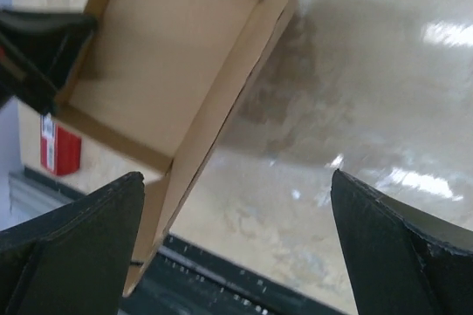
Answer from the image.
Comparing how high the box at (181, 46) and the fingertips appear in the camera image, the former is higher.
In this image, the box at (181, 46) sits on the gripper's left.
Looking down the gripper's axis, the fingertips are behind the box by 20 cm.
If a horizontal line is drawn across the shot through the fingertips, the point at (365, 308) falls below it.
